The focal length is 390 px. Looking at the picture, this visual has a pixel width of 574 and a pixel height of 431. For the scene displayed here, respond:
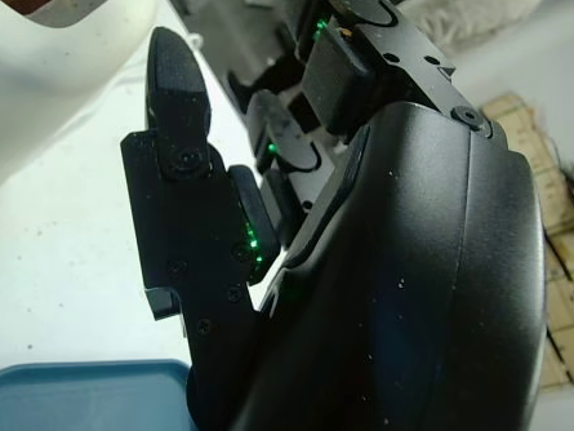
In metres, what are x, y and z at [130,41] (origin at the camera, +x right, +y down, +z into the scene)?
(-0.061, -0.068, 0.145)

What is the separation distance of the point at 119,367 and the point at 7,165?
0.170 meters

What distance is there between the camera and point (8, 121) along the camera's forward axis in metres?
0.115

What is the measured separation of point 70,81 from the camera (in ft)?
0.373

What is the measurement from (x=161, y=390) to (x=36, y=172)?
0.595 ft

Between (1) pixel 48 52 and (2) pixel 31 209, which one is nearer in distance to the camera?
(1) pixel 48 52

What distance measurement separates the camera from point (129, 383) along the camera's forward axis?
0.866ft

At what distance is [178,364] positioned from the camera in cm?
29.5

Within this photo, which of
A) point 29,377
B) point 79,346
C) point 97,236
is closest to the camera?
point 29,377

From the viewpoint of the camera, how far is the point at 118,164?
33.7 centimetres

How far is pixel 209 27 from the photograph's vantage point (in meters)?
2.324

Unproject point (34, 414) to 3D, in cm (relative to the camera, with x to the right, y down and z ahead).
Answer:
(-13.9, 10.9, 21.0)

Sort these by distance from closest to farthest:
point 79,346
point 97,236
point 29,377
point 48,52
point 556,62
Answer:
point 48,52
point 29,377
point 79,346
point 97,236
point 556,62

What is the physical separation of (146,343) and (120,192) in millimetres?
127

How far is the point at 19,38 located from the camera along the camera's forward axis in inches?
3.92

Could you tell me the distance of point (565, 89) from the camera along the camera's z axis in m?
2.737

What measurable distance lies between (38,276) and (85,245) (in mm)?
43

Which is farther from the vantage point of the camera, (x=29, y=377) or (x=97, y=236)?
(x=97, y=236)

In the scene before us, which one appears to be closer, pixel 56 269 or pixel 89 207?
pixel 56 269

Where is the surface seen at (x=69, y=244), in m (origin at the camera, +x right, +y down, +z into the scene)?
(-0.155, 0.021, 0.270)

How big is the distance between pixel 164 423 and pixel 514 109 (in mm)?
3171

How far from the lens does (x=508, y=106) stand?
2818 mm
